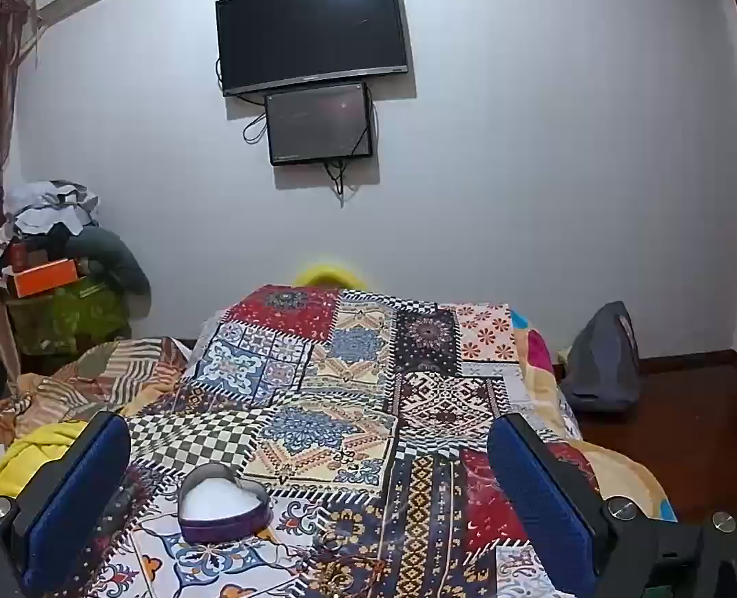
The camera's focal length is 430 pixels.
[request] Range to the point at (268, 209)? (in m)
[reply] About 1.635 meters
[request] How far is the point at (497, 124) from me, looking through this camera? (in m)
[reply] About 1.445 meters
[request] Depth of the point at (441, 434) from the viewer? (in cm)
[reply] About 62.3 centimeters
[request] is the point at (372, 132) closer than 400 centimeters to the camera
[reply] Yes
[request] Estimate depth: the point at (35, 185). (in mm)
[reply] About 1438 millimeters
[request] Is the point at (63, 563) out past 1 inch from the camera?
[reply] Yes
